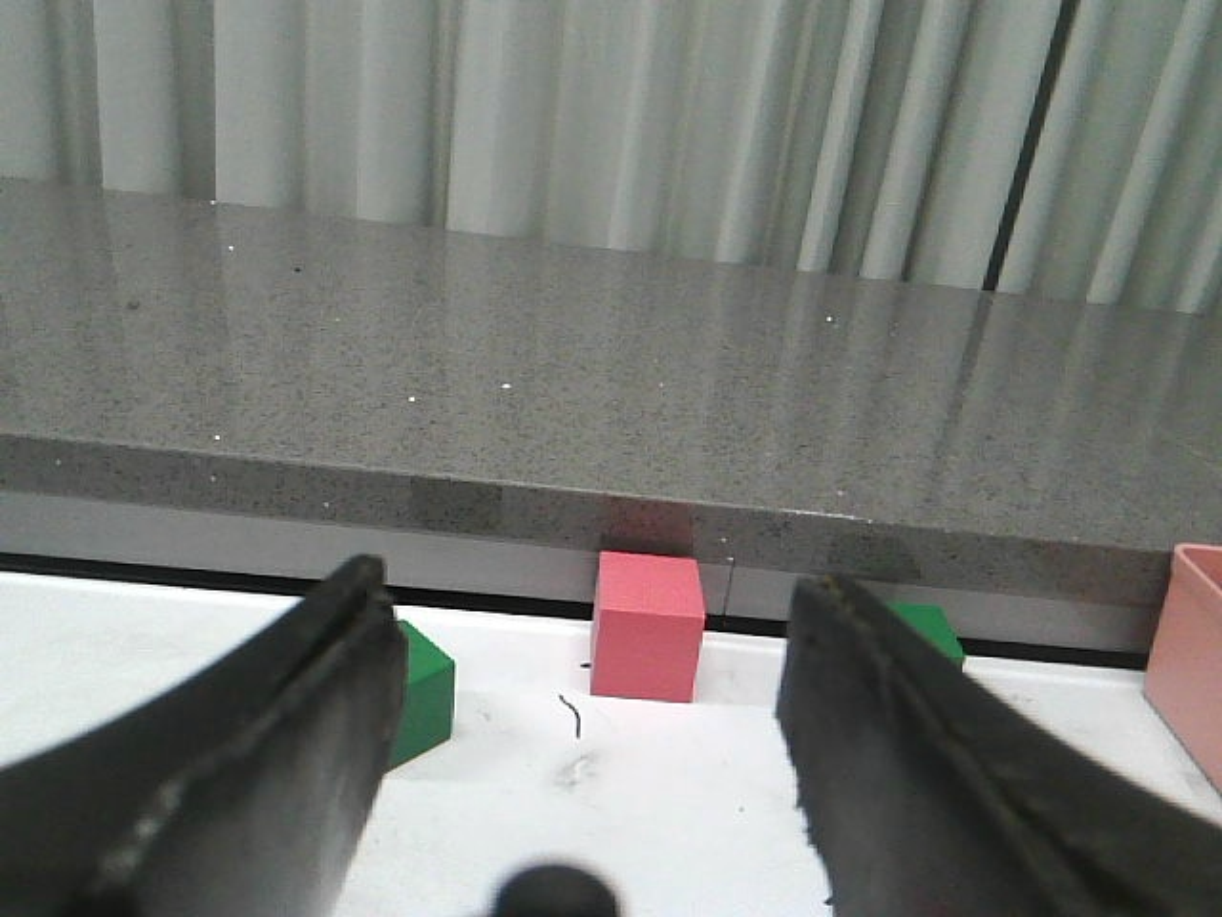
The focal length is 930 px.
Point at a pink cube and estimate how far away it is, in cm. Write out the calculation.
Location: (648, 623)
Edge pixels: (642, 698), (654, 555)
Apparent size = √((654 − 642)² + (698 − 555)²) = 144 px
Physical size ≈ 8.3 cm
Distance from the camera = focal length × physical size ÷ apparent size = 930 × 8.3 ÷ 144 = 53.6 cm
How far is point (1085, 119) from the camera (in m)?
1.122
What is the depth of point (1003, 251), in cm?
118.8
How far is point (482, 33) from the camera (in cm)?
105.0
